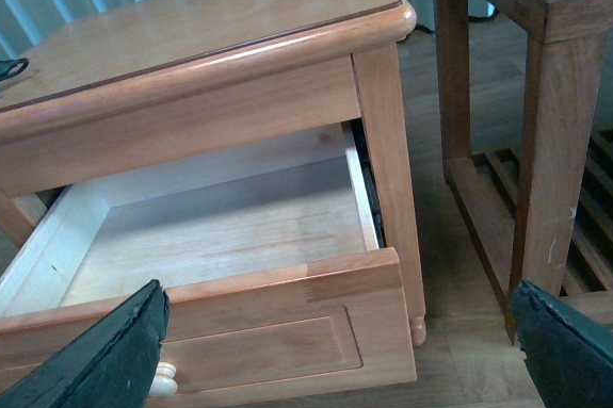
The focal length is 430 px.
> If the left and right halves of the photo were swapped, would the round knob end up in the right half?
yes
> Nudging the round knob sideways with fingers on its right side in the camera's view: away from the gripper or toward the gripper?
away from the gripper
